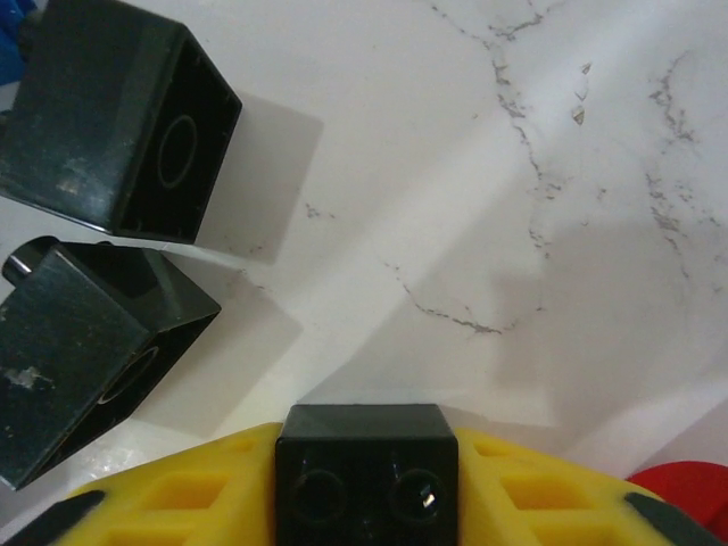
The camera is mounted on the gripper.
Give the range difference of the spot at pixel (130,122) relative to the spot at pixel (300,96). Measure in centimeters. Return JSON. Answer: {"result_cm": -3.1}
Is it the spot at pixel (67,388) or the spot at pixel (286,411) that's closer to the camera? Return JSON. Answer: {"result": "spot at pixel (67,388)"}
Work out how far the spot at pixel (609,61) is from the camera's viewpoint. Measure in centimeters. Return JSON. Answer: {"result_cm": 9.4}
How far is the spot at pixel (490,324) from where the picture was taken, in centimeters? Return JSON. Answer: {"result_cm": 9.5}
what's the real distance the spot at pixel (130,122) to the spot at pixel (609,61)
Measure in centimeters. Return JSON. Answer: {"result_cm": 9.3}
